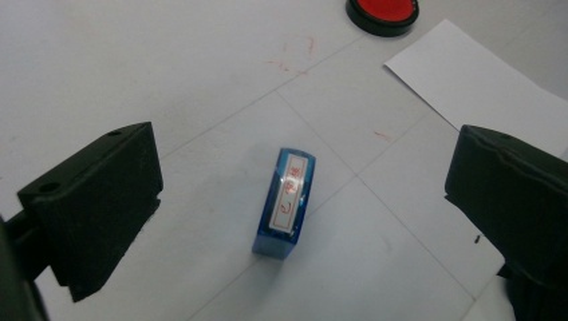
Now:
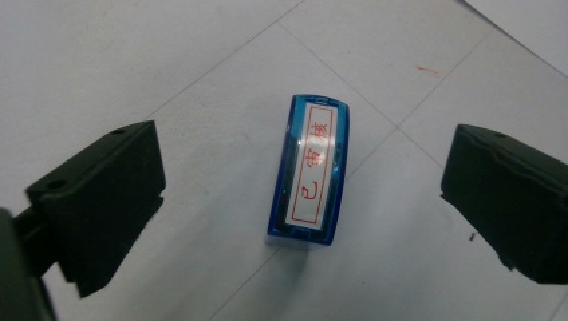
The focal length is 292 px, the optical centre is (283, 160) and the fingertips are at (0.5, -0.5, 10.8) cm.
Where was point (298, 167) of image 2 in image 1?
[279, 193]
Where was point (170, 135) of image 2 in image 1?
[188, 166]
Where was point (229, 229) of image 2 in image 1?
[226, 239]
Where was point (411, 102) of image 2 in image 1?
[368, 158]
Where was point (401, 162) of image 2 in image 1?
[357, 201]
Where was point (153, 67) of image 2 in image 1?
[181, 115]
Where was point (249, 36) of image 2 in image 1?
[254, 99]
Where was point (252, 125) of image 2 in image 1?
[250, 164]
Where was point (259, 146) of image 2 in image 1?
[253, 180]
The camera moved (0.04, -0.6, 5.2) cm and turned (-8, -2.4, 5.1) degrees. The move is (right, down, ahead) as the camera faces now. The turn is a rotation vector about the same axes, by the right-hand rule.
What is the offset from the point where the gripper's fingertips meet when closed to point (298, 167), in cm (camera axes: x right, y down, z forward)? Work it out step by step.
In image 1: (279, 193)
Lens distortion: small
Without the rotation = (279, 193) rotated by (8, 2.4, -5.1) degrees = (292, 152)
Disparity in y = 152 - 167 = -15 px
Pixels from centre = 152 - 160 = -8 px
Depth = (focal length * move down - pixels from centre * move ahead) / disparity = (292 * (-0.6) - (-8) * 5.2) / (-15) = (-175.2 - (-41.6)) / (-15) = -133.6 / (-15) = 8.9 cm
Right of the camera = (x - centre x) * depth / focal length = (298 - 283) * 8.9 / 292 = 0.5 cm
Down from the camera = (y - centre y) * depth / focal length = (167 - 160) * 8.9 / 292 = 0.2 cm
Offset = (right, down, depth) - fingertips = (0.5, 0.2, 8.9) - (0.5, -0.5, 10.8) = (0.0, 0.7, -1.9) cm
Between the fingers? yes
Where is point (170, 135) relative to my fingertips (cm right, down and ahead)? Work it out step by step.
In image 1: (188, 166)
Lens distortion: small
Without the rotation = (188, 166) rotated by (8, 2.4, -5.1) degrees = (200, 133)
Disparity in x = 200 - 170 = 30 px
Pixels from centre = 200 - 283 = -83 px
Depth = (focal length * move right - pixels from centre * move ahead) / disparity = (292 * 0.04 - (-83) * 5.2) / 30 = (11.68 - (-431.6)) / 30 = 443.28 / 30 = 14.8 cm
Right of the camera = (x - centre x) * depth / focal length = (170 - 283) * 14.8 / 292 = -5.7 cm
Down from the camera = (y - centre y) * depth / focal length = (135 - 160) * 14.8 / 292 = -1.3 cm
Offset = (right, down, depth) - fingertips = (-5.7, -1.3, 14.8) - (0.5, -0.5, 10.8) = (-6.2, -0.8, 4.0) cm
Between the fingers? no
